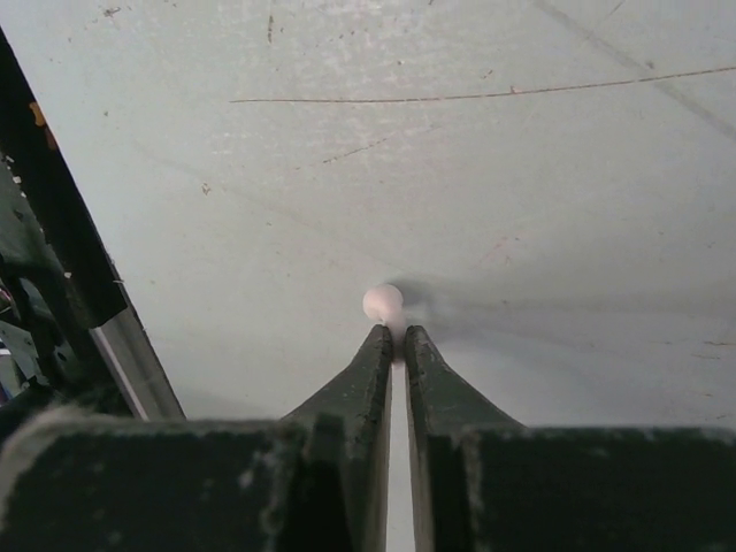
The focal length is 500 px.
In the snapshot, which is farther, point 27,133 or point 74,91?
point 27,133

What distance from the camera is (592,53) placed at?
0.337 ft

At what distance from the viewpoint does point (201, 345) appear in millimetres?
229

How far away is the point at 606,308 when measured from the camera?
131 mm

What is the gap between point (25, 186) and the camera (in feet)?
0.734

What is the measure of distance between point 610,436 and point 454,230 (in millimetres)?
110

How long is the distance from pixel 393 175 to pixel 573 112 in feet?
0.165

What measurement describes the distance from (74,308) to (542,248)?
233 mm

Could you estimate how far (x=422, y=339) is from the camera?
0.127 metres

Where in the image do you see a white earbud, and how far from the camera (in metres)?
(382,305), 0.161 metres

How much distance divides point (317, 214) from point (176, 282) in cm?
8.7

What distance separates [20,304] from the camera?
271 mm

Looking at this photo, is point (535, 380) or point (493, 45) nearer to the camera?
point (493, 45)

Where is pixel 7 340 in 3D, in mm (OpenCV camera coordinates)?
(-211, 38, 302)

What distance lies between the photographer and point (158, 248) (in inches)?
8.16

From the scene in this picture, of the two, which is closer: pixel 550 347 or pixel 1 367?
pixel 550 347

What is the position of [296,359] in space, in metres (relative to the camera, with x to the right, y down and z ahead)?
(-0.029, 0.034, 0.204)

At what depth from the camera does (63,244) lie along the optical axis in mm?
239
